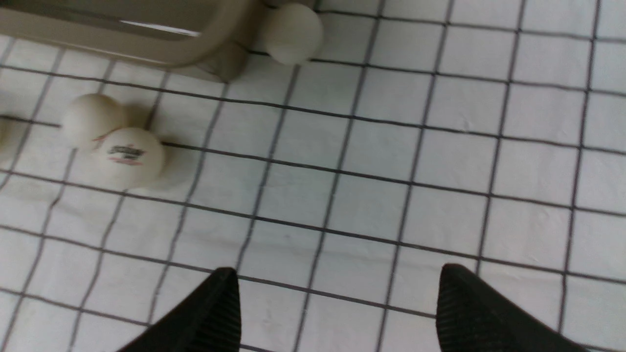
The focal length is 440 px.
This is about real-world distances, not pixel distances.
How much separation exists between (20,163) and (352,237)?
257mm

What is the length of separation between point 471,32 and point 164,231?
267 mm

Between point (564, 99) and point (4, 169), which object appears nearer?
point (564, 99)

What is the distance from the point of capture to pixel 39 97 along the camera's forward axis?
1.158ft

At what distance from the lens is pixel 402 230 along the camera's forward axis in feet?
0.953

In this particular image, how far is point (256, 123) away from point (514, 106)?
0.184 metres

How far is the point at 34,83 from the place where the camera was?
0.358 metres

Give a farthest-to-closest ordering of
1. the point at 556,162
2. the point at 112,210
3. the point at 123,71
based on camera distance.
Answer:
the point at 123,71
the point at 112,210
the point at 556,162

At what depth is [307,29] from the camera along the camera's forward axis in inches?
12.53

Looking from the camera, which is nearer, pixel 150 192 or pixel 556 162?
pixel 556 162

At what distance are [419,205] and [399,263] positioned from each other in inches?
1.61

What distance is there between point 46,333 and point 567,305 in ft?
1.094

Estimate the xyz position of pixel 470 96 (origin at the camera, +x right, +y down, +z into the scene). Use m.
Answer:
(0.105, -0.062, 0.316)

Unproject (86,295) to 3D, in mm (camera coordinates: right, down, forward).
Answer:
(-160, 76, 302)

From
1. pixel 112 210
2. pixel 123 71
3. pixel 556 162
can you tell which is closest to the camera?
pixel 556 162

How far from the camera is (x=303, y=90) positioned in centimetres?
33.1

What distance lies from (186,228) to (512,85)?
0.250m

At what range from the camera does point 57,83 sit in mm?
355

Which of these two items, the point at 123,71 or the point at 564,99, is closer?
the point at 564,99

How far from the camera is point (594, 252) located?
27.3 cm

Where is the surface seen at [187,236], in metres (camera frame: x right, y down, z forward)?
(-0.093, 0.036, 0.305)

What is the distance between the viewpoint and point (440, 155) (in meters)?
0.304

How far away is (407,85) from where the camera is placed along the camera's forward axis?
1.063ft
